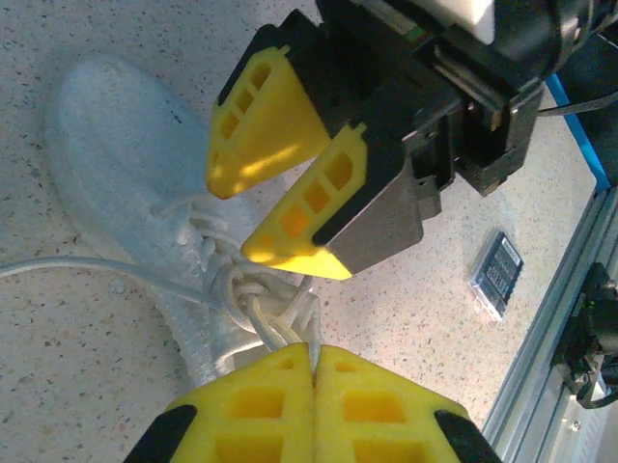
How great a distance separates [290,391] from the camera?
69 mm

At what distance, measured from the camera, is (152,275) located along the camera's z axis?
17.8cm

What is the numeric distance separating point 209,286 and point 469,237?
0.30 metres

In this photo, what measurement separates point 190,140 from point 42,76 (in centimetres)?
8.6

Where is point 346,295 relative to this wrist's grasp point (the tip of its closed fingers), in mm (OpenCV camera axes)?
(27, 15, 191)

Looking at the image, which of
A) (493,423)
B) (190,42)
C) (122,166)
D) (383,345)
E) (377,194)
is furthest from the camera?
(493,423)

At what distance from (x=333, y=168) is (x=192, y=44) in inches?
7.71

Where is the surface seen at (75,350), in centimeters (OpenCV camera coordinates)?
(-11.7, 6.0, 18.6)

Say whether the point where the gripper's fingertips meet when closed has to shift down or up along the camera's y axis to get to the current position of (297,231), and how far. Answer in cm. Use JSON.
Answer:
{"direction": "up", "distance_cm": 3.4}

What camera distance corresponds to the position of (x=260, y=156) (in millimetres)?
162

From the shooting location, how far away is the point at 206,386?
7.0 cm

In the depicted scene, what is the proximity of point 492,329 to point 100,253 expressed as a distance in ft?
1.16

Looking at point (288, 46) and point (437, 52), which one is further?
point (288, 46)

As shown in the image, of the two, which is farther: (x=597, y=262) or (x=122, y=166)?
(x=597, y=262)

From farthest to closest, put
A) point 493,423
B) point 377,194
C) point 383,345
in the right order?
1. point 493,423
2. point 383,345
3. point 377,194

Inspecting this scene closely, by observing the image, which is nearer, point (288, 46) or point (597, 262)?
point (288, 46)

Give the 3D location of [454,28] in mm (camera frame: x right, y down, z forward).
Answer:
(45, -63, 116)

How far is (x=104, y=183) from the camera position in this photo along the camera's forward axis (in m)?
0.18

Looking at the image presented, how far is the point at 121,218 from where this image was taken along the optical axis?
0.18 metres

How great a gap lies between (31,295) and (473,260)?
1.185 feet

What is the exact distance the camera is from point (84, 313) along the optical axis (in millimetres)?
192

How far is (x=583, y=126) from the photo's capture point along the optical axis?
2.090 feet

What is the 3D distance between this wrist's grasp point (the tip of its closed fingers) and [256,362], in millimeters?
19

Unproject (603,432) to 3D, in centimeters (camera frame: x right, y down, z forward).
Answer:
(35.3, 24.1, 44.6)

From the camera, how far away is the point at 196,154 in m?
0.21

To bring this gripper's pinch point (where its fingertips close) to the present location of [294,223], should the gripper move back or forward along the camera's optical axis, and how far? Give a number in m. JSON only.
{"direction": "forward", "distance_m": 0.033}

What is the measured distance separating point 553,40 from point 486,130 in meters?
0.05
